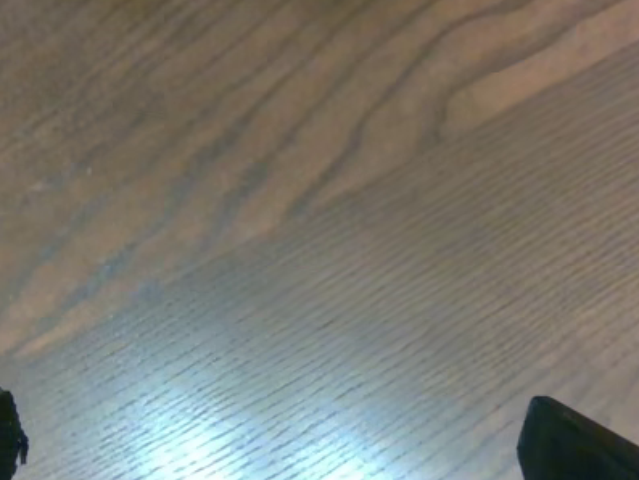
- the surface at <342, 15> depth: 22.8 centimeters
- the surface at <353, 276> depth: 24.7 centimeters
- camera-to-surface at <467, 13> distance: 23.5 centimeters
- the surface at <298, 403> camera distance: 25.3 centimeters
- measured depth of the surface at <562, 129>: 25.0 centimeters
- depth of the surface at <189, 427>: 24.7 centimeters
